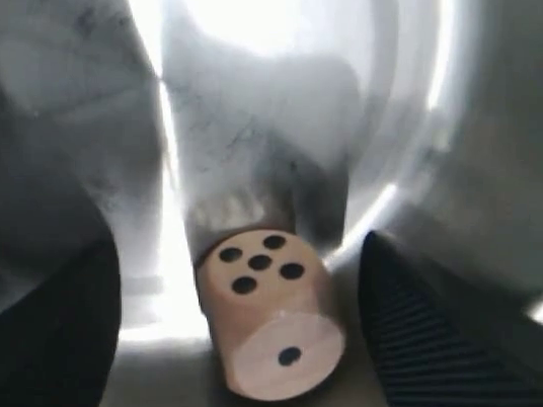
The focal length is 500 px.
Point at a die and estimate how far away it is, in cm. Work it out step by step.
Position in the image: (264, 282)
Edge pixels: (212, 332), (332, 294)
Apparent span = sqrt((332 - 212)^2 + (332 - 294)^2) = 126 px
Physical span: about 2.9 cm
Distance from the camera = focal length * physical span / apparent span = 500 * 2.9 / 126 = 11.5 cm
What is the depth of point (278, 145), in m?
0.13
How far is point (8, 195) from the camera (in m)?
0.11
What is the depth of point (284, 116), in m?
0.12
